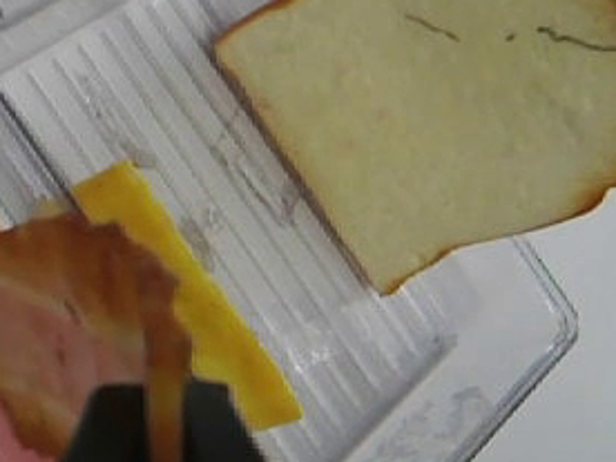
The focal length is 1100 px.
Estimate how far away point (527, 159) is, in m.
0.326
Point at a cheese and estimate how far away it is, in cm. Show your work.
Location: (228, 355)
Edge pixels: (98, 175), (275, 425)
Size in pixels = sqrt((275 - 98)**2 + (425 - 175)**2) = 306 px
True size ~ 7.9 cm
Depth = focal length * true size / size in pixels = 1100 * 7.9 / 306 = 28.4 cm
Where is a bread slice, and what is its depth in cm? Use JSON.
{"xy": [460, 83], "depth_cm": 32.9}
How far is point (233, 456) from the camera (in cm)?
9.8
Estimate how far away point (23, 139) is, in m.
0.299
